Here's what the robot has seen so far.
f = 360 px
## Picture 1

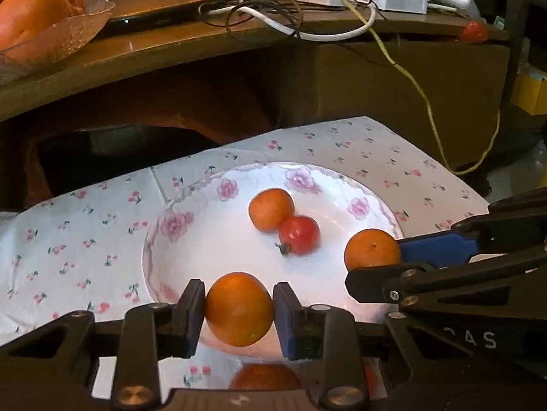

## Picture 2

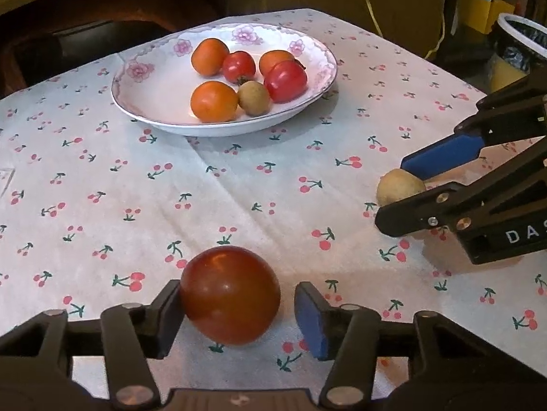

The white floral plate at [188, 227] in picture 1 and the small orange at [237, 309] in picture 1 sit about 5.9 inches from each other.
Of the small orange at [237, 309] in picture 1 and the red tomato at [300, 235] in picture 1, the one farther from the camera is the red tomato.
